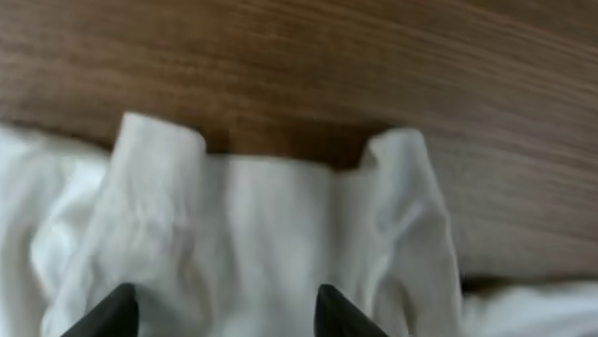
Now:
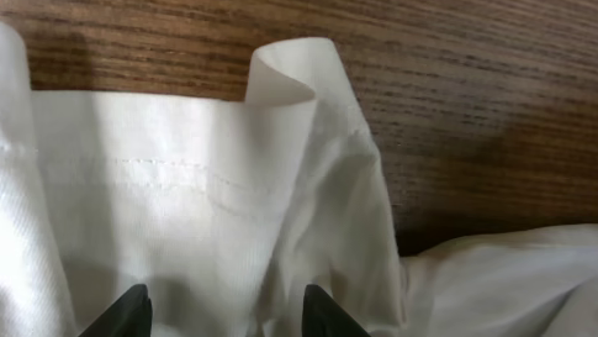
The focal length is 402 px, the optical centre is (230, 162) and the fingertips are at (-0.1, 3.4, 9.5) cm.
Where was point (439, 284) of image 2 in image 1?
[486, 320]
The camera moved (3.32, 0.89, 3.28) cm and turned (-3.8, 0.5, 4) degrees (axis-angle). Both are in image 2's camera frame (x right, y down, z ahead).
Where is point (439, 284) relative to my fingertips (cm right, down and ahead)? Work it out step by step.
In image 1: (486, 320)
Lens distortion: small
Corrected for the turn = (486, 320) rotated by (3.8, -0.5, -4) degrees = (485, 272)
Shift in x = 485 - 439 = 46 px
Pixels from centre = 485 - 230 = 255 px
Depth = (focal length * move right - pixels from centre * move ahead) / shift = (402 * 3.32 - 255 * 3.28) / 46 = (1334.64 - 836.4) / 46 = 498.24 / 46 = 10.8 cm
Right of the camera = (x - centre x) * depth / focal length = (439 - 230) * 10.8 / 402 = 5.6 cm
Down from the camera = (y - centre y) * depth / focal length = (284 - 162) * 10.8 / 402 = 3.3 cm
Offset = (right, down, depth) - fingertips = (5.6, 3.3, 10.8) - (-0.1, 3.4, 9.5) = (5.7, -0.1, 1.3) cm
Between the fingers? no
